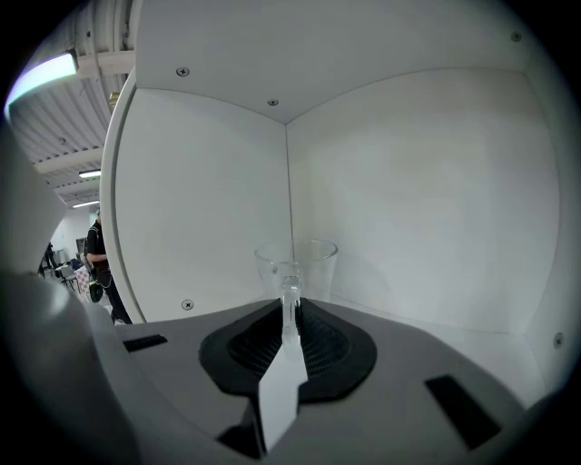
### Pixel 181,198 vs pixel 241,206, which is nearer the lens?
Pixel 181,198

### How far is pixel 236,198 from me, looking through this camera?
~18.0 centimetres

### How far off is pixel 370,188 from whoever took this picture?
~14.9 centimetres

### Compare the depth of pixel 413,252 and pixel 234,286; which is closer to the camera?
Pixel 413,252

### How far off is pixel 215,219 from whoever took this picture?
~16.2 centimetres

